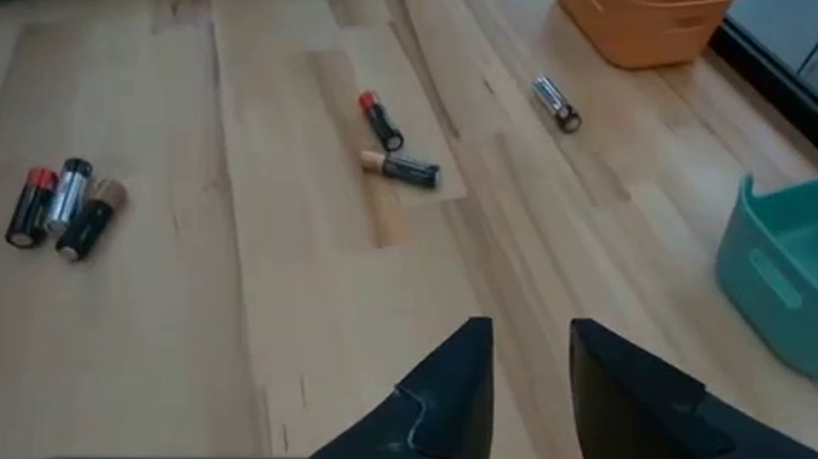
When the gripper slides sideways to push the silver battery seen at (75, 174), which side of the gripper trails, left or right, from the camera's view? Right
Scanning sideways across the image, starting from which edge, right or left, would the silver battery seen at (75, 174) turn up sooner? Left
